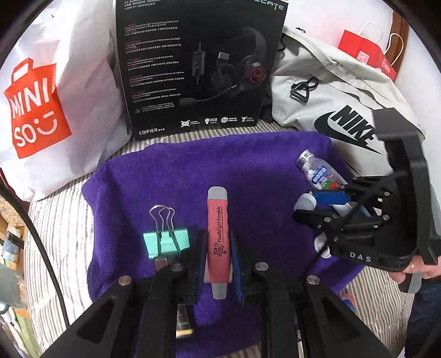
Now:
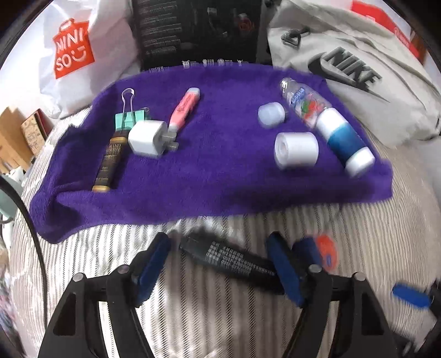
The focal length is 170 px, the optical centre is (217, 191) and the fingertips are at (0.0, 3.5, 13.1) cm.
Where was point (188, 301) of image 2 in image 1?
out of view
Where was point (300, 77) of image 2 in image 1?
[314, 145]
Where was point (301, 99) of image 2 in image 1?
[323, 180]
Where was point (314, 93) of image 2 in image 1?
[333, 172]
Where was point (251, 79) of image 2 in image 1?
[268, 150]
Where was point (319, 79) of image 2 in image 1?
[326, 140]
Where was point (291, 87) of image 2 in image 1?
[312, 164]
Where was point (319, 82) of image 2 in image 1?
[326, 144]
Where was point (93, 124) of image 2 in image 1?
[117, 254]
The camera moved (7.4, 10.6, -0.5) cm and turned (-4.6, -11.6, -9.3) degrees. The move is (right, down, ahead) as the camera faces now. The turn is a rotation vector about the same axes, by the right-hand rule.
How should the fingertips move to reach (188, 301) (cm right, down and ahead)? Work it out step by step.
Match in image 1: out of view, so can't triangulate
Estimated depth ≈ 9.9 cm
Right of the camera ≈ -2.1 cm
Down from the camera ≈ 7.7 cm
Offset = (right, down, depth) − fingertips = (-2.1, 7.7, 9.9) − (0.0, 3.5, 13.1) = (-2.1, 4.2, -3.2) cm
Between the fingers? no
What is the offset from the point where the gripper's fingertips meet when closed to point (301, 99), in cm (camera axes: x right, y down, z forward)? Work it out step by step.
Match in image 1: (323, 180)
Lens distortion: too large to triangulate
Estimated depth ≈ 16.3 cm
Right of the camera ≈ 10.1 cm
Down from the camera ≈ -11.0 cm
Offset = (right, down, depth) − fingertips = (10.1, -11.0, 16.3) − (0.0, 3.5, 13.1) = (10.1, -14.5, 3.2) cm
Between the fingers? no
